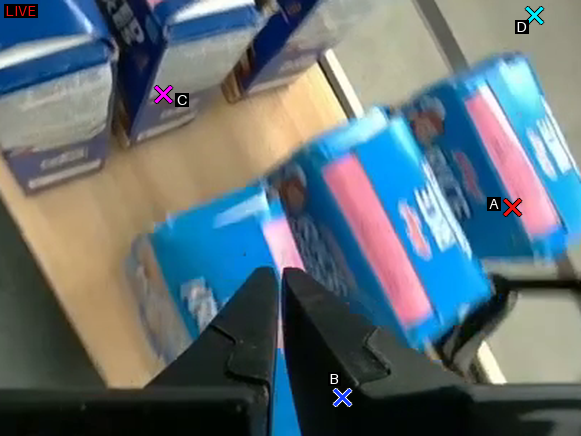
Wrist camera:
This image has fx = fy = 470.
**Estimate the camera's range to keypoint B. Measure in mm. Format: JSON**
{"result_mm": 63}

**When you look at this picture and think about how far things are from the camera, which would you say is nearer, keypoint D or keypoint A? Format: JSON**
{"result": "keypoint A"}

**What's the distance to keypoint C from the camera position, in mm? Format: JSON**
{"result_mm": 177}

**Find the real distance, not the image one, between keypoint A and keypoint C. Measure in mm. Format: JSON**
{"result_mm": 136}

